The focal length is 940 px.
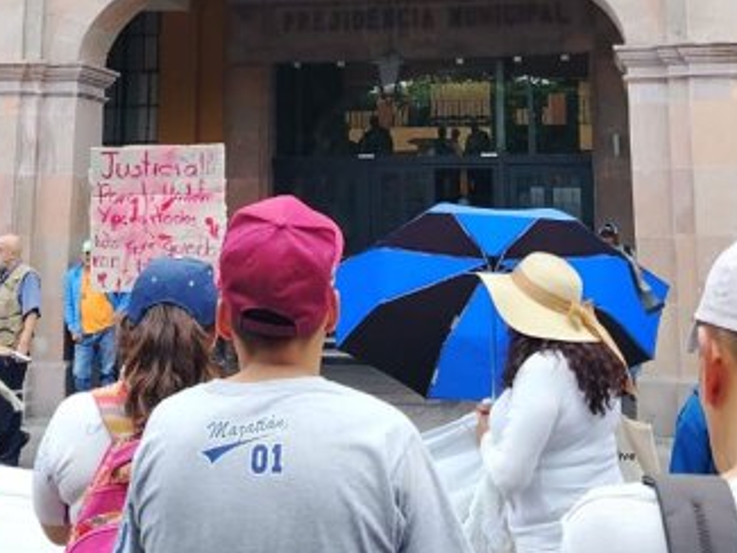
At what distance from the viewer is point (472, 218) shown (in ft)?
14.6

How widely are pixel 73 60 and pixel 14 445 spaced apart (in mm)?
5869

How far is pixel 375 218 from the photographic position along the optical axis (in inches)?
635

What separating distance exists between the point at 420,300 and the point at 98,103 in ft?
30.6

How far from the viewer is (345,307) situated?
4424mm

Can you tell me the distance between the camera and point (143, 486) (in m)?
1.93

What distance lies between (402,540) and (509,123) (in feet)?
49.1

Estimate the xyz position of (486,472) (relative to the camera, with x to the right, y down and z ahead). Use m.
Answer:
(0.44, 0.74, 3.53)

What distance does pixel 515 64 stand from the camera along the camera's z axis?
16.3 m

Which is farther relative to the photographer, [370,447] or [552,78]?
[552,78]

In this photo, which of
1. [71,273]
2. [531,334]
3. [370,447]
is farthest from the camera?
[71,273]

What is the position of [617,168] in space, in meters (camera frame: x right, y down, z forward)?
(4.09, -1.76, 15.45)

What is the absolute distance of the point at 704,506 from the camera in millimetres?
1270

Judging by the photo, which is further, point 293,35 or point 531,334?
point 293,35

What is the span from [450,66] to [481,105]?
0.87 meters

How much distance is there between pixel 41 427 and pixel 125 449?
9454 mm

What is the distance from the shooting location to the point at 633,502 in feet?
4.27

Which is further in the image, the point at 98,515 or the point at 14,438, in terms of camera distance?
the point at 14,438

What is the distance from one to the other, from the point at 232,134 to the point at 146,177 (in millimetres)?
8267

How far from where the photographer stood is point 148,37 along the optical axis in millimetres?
17141

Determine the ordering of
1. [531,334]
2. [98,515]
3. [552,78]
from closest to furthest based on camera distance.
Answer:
1. [98,515]
2. [531,334]
3. [552,78]

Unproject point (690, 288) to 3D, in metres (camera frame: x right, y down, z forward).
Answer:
(3.66, 0.14, 10.72)

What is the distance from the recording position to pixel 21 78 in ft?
38.9
